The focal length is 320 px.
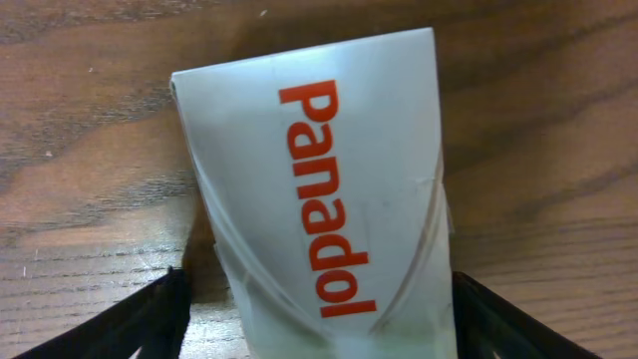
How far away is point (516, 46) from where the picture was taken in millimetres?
87

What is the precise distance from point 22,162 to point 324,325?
0.093 m

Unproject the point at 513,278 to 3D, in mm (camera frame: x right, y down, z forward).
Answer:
(63, 32, 101)

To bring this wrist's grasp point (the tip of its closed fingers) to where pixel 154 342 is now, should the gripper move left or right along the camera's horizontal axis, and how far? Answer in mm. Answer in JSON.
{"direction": "left", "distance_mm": 41}

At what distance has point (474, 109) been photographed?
0.090m

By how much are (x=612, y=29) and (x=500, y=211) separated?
5.7 centimetres

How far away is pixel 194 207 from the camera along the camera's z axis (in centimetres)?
9.3

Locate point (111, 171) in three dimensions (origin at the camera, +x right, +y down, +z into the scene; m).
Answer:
(-0.058, -0.002, 0.090)

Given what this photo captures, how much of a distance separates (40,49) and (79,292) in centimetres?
7.0

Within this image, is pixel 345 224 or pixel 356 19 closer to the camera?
pixel 345 224

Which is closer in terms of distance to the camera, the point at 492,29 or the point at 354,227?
the point at 354,227

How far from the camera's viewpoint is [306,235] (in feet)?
0.204

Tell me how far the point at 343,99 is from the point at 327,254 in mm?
30

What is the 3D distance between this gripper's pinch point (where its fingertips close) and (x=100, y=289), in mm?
66

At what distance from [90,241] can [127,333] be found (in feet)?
0.127

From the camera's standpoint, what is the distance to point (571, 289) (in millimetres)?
103

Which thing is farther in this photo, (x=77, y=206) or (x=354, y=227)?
(x=77, y=206)

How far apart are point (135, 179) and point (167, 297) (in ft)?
0.112

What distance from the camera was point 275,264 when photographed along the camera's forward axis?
0.210 ft

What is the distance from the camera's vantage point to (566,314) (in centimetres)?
10.5

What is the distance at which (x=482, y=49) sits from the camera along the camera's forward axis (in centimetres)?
8.6

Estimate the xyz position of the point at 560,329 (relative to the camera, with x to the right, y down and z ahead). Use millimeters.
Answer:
(81, 50, 106)

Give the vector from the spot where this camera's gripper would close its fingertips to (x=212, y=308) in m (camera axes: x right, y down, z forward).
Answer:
(-0.032, 0.006, 0.005)

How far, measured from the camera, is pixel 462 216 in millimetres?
96
